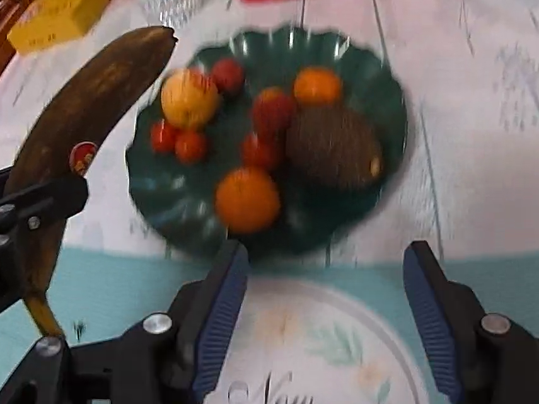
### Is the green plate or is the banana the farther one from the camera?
The green plate.

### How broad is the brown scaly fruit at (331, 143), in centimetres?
6.4 cm.

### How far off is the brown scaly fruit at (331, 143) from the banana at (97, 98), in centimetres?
14.8 cm.

